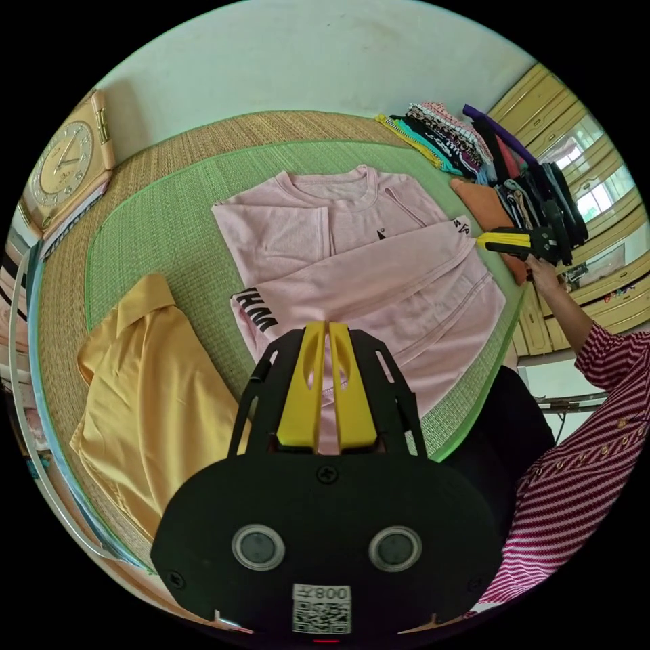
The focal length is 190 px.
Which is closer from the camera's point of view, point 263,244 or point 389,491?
point 389,491

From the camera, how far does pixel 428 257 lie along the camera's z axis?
33.7 centimetres

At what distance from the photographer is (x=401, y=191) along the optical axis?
0.381 m

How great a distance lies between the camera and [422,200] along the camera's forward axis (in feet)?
1.298

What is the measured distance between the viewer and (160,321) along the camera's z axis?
0.560 ft

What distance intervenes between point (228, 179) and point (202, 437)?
436 mm

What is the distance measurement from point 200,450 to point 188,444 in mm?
16

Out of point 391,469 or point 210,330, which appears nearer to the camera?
point 391,469

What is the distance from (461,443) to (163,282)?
515mm

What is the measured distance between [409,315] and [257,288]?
0.766ft

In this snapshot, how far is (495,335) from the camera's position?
13.83 inches

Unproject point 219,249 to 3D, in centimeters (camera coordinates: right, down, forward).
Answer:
(-16.8, -12.6, 24.8)

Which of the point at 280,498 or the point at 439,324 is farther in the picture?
the point at 439,324

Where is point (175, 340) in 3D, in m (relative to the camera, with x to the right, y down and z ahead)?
(-0.183, 0.010, 0.184)

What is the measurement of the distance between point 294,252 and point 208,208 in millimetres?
187

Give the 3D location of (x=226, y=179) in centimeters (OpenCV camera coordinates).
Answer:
(-20.1, -29.8, 27.0)

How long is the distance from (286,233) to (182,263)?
170 mm

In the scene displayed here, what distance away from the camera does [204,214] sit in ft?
0.821

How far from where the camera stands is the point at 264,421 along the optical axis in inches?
2.58

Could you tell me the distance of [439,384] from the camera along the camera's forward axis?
10.26 inches

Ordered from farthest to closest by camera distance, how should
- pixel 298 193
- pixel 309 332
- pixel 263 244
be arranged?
pixel 298 193
pixel 263 244
pixel 309 332

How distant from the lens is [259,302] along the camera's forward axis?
0.231 m

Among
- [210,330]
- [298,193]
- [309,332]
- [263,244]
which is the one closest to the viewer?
[309,332]
